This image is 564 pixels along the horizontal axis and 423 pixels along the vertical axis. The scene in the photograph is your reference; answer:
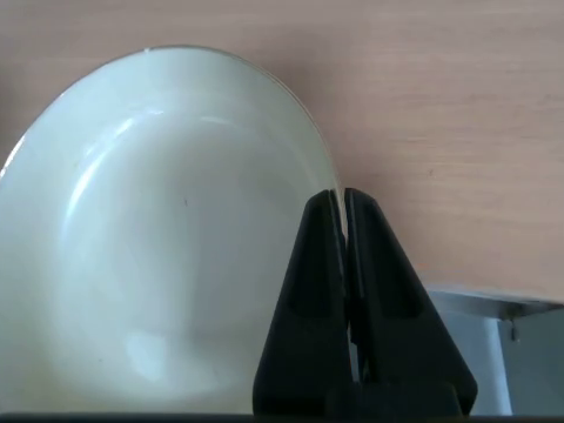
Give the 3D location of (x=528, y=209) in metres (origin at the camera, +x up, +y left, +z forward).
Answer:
(0.001, -0.145, 0.215)

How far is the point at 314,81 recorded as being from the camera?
0.280 meters

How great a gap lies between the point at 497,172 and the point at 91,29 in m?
0.381

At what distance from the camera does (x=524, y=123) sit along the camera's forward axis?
0.745 feet

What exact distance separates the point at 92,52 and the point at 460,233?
0.360 meters

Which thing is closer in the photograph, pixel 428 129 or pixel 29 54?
pixel 428 129

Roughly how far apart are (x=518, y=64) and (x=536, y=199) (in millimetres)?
91

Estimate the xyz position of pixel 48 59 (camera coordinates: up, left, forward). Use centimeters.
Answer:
(14.9, 22.7, 39.3)

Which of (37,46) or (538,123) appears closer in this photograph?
(538,123)

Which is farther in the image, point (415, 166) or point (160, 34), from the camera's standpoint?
point (160, 34)

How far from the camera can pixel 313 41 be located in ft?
0.952

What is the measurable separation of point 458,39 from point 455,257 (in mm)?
151

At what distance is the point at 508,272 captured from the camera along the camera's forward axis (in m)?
0.210

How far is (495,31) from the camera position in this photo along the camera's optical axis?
24.7 cm

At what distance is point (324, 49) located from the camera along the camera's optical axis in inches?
11.20

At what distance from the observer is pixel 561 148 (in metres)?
0.217

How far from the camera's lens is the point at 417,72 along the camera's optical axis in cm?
25.7

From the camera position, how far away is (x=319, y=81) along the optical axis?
0.279 m

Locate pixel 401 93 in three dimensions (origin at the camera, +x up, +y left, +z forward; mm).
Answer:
(81, -82, 257)

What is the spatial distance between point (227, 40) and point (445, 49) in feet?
0.566

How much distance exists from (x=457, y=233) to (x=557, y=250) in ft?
0.178
